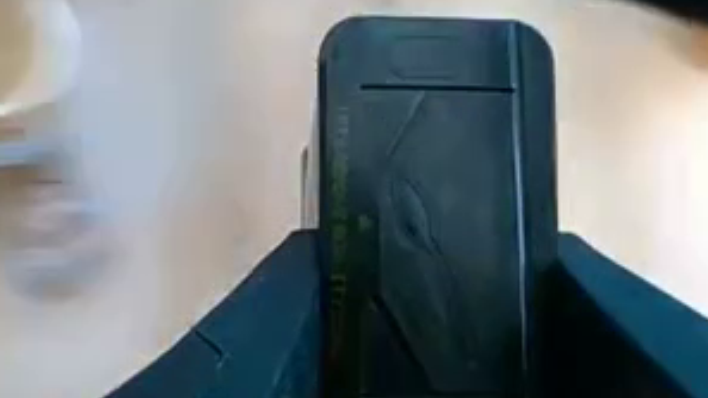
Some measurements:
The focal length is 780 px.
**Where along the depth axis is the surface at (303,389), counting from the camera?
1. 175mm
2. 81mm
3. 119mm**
2. 81mm

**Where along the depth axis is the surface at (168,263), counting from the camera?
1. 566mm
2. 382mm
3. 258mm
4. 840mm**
2. 382mm

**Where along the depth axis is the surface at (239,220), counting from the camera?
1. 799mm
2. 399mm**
2. 399mm

